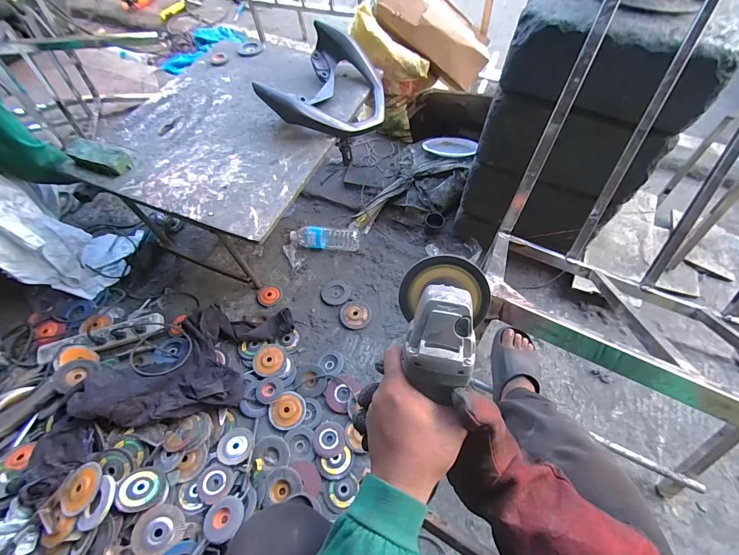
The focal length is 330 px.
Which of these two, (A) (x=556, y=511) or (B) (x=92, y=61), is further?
(B) (x=92, y=61)

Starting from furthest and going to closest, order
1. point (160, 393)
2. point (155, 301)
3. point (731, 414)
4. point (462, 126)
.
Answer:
point (462, 126) → point (155, 301) → point (160, 393) → point (731, 414)

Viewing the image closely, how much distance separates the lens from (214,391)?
870 millimetres

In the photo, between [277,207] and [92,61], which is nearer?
[277,207]

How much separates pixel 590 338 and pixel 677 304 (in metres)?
0.52

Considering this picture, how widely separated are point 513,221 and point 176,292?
1092 millimetres

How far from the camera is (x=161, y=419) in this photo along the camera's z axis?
84.2 centimetres

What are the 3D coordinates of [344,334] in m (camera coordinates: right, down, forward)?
(-0.080, 0.180, 1.056)

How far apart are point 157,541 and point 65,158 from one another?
1.04 meters

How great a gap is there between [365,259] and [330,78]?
23.26 inches

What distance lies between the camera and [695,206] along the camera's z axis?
636mm

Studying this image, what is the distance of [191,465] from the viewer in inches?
32.38

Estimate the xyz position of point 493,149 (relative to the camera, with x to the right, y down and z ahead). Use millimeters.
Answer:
(335, -346, 907)

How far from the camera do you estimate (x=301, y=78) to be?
1103 mm

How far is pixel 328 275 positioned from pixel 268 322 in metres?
0.26

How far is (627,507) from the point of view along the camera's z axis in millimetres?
352

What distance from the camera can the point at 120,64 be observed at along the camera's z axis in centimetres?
204.8

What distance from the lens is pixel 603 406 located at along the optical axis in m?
0.93

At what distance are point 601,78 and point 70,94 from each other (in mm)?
1921

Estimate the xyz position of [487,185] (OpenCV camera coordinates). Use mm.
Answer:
(348, -272, 987)

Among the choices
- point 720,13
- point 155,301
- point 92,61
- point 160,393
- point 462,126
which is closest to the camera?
point 720,13

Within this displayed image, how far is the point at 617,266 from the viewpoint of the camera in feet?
3.50

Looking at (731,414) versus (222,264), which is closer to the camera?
(731,414)
